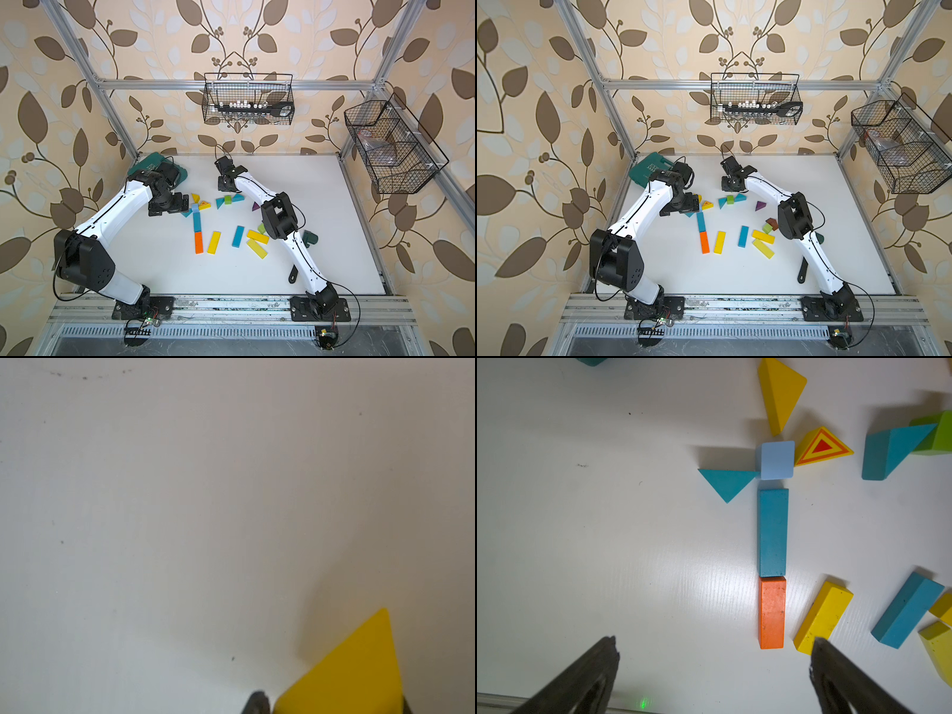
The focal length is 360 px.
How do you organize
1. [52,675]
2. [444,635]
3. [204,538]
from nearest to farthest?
[444,635]
[204,538]
[52,675]

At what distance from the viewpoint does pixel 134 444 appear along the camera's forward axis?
135 mm

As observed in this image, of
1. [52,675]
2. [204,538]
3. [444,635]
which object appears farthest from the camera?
[52,675]

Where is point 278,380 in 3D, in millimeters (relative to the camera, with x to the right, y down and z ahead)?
(14, -48, 116)

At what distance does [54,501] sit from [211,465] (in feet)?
0.20

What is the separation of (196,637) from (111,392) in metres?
0.09

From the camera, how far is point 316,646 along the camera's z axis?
11.2 centimetres

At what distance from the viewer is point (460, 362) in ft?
0.31

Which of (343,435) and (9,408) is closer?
(343,435)

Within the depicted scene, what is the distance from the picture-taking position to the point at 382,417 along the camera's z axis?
0.10 m

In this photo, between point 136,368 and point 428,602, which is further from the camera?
point 136,368

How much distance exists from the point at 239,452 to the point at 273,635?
5.6cm

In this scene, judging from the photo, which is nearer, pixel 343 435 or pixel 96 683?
pixel 343 435

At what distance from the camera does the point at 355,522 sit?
0.11 metres

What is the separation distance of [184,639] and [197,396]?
0.08 meters

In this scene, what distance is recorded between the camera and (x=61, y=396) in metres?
0.15

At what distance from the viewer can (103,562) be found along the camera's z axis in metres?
0.14

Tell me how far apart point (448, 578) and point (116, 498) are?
11.3cm

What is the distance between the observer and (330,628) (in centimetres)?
11.0

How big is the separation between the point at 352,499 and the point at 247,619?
0.163 ft

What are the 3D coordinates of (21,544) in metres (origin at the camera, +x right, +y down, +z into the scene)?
(-0.075, 0.002, 0.152)

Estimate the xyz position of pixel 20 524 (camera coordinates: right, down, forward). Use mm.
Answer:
(-76, -5, 152)

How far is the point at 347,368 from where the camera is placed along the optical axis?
10.7 cm
